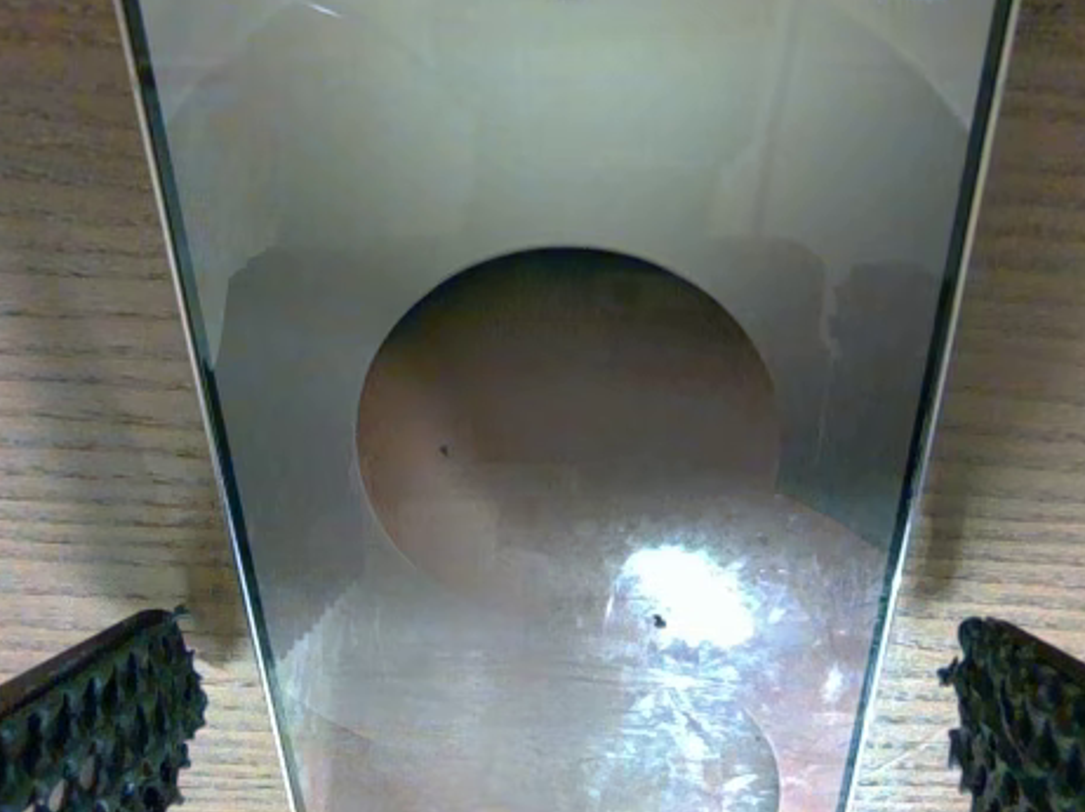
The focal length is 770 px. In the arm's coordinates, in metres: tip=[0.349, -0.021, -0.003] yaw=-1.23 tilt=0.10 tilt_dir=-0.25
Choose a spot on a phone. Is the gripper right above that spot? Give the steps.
Phone: pixel (568, 198)
Spot straight below the gripper: (582, 635)
Error right in the image ~ -0.001 m
Error up in the image ~ 0.056 m
Image right, in the arm's axes = (cos(yaw), sin(yaw)) = (cos(-1.23), sin(-1.23)) = (0.334, -0.942)
Image up, in the arm's axes = (-sin(yaw), cos(yaw)) = (0.942, 0.334)
Move = error right * image right + error up * image up = -0.001 * (0.334, -0.942) + 0.056 * (0.942, 0.334) = (0.052, 0.020) m
Target = tip + move = (0.349, -0.021) + (0.052, 0.020) = (0.401, -0.001) m
Distance to move = sqrt(0.052**2 + 0.020**2) = 0.056 m
Lined up (within 0.02 m)? 0.056 >= 0.02, so no
